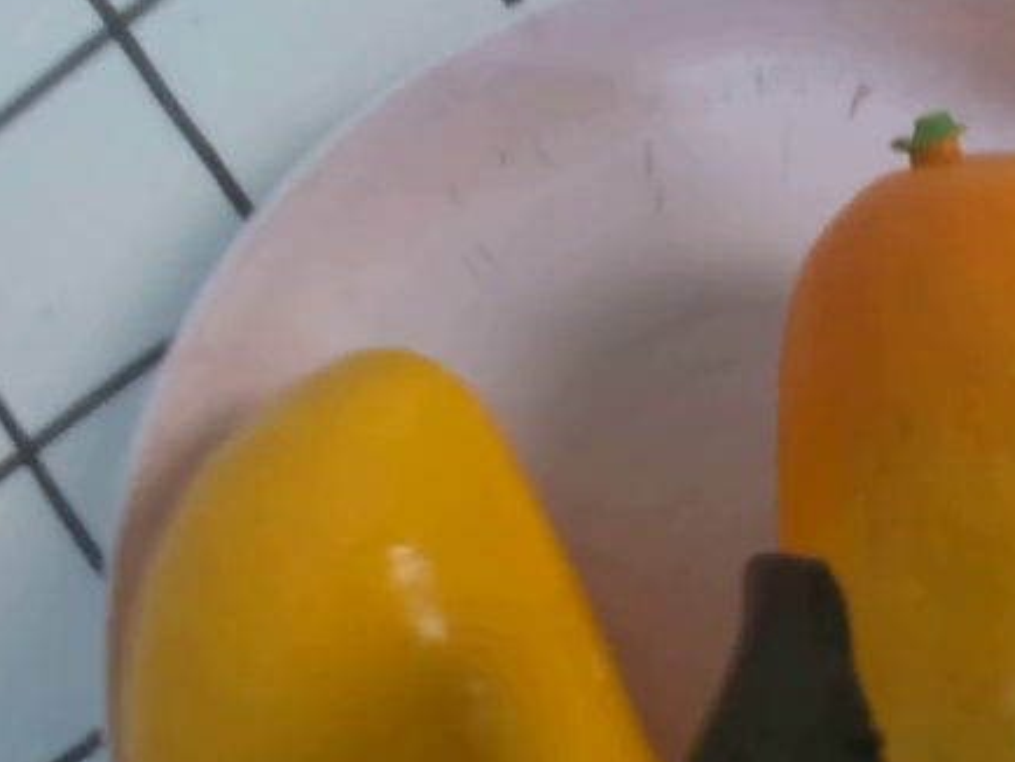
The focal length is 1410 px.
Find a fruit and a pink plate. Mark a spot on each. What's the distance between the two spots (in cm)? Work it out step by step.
Fruit: at (377, 714), depth ~ 14.9 cm
Pink plate: at (581, 211), depth ~ 19.3 cm
Gap across the image ~ 6.1 cm
Depth gap = 19.3 - 14.9 = 4.4 cm
Straight-line distance = sqrt(gap across the image**2 + depth gap**2) = sqrt(6.1**2 + 4.4**2) = 7.5 cm
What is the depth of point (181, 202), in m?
0.21
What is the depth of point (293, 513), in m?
0.15
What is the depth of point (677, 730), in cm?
19.6
